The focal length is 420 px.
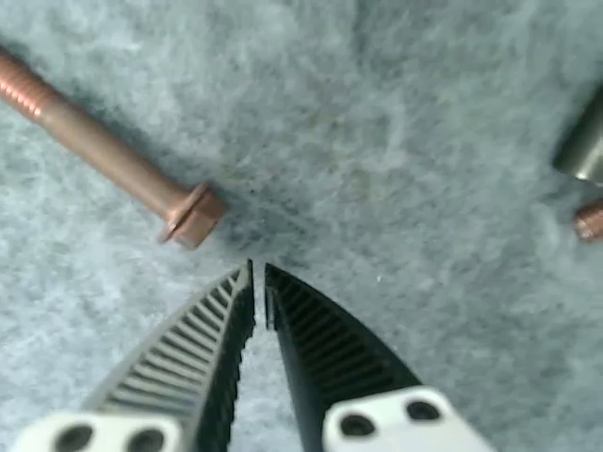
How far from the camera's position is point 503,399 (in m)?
0.14

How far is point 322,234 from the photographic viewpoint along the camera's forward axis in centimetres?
12.7

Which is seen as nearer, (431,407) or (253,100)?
(431,407)

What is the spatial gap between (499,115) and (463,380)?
86 mm

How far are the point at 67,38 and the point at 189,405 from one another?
0.325 feet

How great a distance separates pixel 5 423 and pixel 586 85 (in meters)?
0.22

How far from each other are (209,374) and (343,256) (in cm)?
5.7

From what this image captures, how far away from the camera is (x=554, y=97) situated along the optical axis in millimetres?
112

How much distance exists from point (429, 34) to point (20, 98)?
108mm

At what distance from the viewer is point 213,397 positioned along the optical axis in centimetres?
8.2

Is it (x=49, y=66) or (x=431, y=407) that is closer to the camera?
(x=431, y=407)

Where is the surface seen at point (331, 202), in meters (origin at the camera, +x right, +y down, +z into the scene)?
(0.009, -0.006, 0.124)

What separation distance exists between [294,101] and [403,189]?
0.04 m

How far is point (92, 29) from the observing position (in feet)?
0.37

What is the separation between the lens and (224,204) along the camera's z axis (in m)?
0.12

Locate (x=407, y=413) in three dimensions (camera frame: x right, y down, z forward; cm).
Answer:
(1.8, 3.3, 7.4)

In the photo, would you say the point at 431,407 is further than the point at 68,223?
No

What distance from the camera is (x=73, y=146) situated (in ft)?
0.38

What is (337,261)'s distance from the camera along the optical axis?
0.13m

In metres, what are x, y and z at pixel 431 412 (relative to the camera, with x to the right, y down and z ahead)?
(0.023, 0.033, 0.075)

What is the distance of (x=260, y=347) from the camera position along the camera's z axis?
14.0 centimetres
